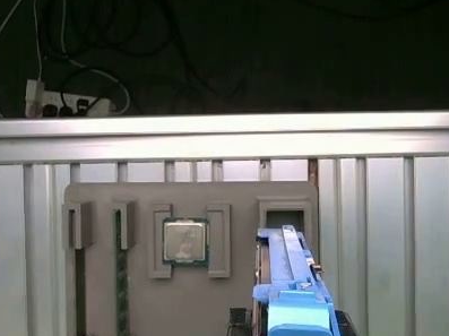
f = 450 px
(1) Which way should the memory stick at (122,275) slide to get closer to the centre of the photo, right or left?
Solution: right
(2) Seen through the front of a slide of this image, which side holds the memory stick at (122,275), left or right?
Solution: left
